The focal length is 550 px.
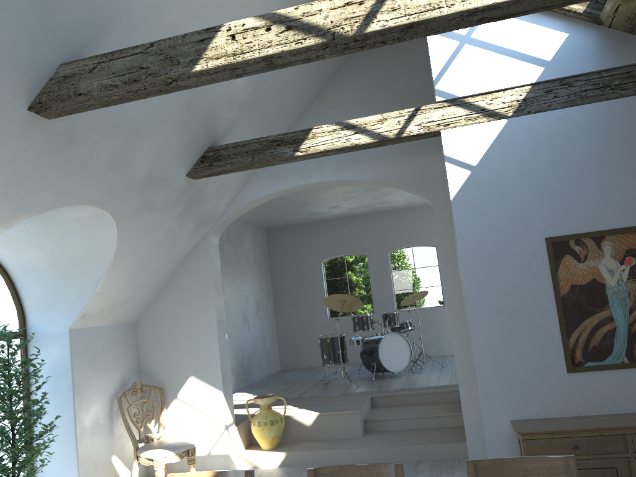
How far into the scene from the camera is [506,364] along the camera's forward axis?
4.32 metres

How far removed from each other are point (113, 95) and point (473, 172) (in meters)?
2.80

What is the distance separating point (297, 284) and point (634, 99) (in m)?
8.00

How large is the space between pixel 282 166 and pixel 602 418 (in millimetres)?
3966

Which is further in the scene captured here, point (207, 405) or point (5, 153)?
point (207, 405)

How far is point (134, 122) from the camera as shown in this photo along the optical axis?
406 cm

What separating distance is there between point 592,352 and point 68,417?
4710 mm

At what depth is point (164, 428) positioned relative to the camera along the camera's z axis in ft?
20.2

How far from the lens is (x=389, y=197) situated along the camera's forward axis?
9.52m

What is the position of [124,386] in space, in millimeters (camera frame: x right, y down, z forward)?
(-2152, 1641, 6128)

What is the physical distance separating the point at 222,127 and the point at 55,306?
2.43m

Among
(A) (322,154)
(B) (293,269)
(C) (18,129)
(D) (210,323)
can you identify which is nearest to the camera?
(C) (18,129)

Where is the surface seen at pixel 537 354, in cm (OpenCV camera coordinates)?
(170, 90, 427)

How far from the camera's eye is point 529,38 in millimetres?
4490

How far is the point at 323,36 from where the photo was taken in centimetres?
283

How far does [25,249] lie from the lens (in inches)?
202

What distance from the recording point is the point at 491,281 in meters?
4.40

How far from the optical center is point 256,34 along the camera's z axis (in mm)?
2916

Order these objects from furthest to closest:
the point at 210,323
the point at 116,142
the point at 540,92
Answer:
the point at 210,323, the point at 540,92, the point at 116,142

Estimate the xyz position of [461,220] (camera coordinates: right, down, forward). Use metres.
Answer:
(1.17, -0.15, 4.50)

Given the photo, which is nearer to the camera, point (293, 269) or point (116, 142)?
point (116, 142)

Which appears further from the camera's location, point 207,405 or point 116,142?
point 207,405

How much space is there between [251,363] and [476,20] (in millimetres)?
8068
